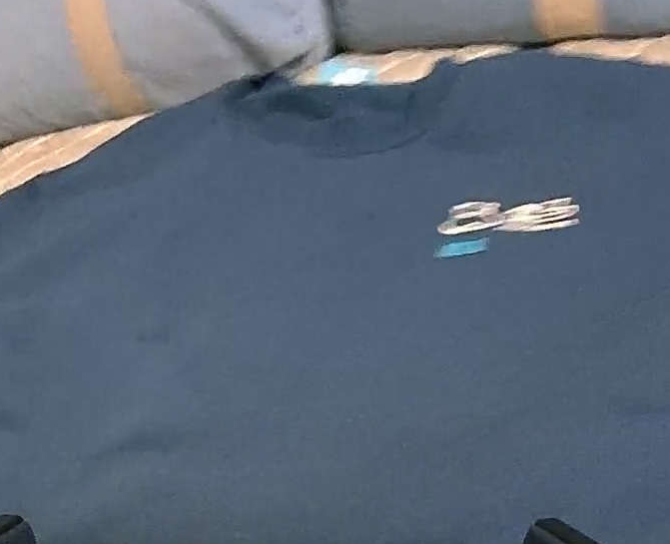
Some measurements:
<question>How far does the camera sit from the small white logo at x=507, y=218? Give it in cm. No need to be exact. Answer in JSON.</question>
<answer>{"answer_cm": 35}</answer>
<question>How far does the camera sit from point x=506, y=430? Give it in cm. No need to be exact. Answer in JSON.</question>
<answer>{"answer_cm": 24}</answer>
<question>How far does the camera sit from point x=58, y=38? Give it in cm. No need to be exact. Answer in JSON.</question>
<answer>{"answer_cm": 59}</answer>
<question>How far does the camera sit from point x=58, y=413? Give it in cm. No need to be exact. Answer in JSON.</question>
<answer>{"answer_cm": 32}</answer>
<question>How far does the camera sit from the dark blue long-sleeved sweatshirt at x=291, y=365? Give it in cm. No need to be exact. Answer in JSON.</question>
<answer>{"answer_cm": 31}</answer>
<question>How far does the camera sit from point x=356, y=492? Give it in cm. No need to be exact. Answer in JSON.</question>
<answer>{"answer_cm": 24}</answer>
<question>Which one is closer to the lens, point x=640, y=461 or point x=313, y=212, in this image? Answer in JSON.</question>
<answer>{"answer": "point x=640, y=461"}</answer>
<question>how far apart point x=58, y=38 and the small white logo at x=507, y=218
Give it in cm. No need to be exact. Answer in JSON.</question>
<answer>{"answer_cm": 43}</answer>
